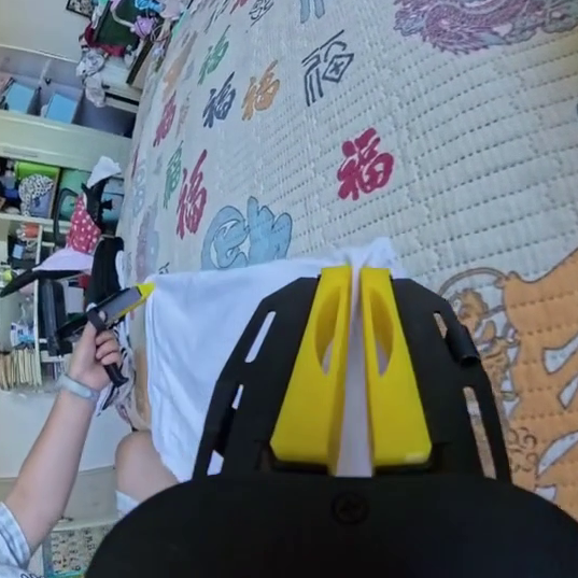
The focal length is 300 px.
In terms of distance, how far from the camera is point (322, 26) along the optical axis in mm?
201

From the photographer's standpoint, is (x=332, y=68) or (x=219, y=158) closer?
(x=332, y=68)

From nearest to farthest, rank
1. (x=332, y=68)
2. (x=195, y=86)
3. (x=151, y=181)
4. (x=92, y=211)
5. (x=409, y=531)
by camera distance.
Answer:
(x=409, y=531) → (x=332, y=68) → (x=195, y=86) → (x=151, y=181) → (x=92, y=211)

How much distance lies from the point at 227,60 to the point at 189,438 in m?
0.489

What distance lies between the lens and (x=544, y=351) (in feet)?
0.304

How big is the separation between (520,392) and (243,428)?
0.113m

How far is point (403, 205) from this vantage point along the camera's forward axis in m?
0.147

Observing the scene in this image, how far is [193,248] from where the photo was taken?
0.350 meters

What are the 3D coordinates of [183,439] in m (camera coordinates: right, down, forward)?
(-0.148, 0.199, 0.374)

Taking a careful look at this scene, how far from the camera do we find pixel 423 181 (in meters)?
0.137

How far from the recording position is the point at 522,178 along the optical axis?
0.327ft

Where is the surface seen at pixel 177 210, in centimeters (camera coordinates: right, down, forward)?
(-16.1, -10.8, 41.2)

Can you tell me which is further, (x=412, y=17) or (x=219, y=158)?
(x=219, y=158)

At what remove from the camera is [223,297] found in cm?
27.8

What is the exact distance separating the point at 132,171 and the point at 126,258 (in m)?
0.315

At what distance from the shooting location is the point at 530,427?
94 millimetres

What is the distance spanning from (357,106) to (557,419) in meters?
0.206

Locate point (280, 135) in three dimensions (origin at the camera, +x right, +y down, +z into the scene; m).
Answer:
(-0.011, -0.127, 0.233)

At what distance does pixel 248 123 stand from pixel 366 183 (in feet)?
0.568

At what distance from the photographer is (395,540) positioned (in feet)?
0.127

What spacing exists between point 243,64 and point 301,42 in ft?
0.363

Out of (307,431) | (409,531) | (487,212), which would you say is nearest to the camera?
(409,531)
